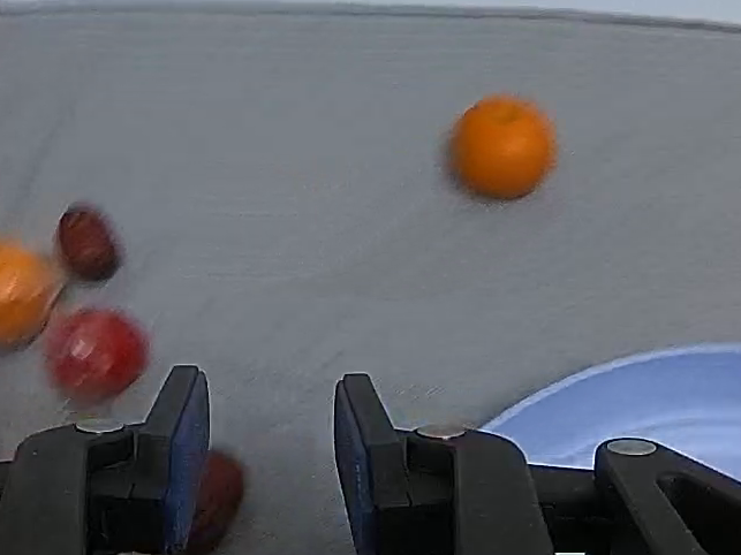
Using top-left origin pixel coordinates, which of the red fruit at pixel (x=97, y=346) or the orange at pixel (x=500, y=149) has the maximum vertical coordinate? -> The red fruit
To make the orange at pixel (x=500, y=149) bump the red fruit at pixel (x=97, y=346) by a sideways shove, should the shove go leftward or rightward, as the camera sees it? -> Leftward
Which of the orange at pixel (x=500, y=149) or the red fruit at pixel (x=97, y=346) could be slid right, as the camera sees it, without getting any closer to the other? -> The orange
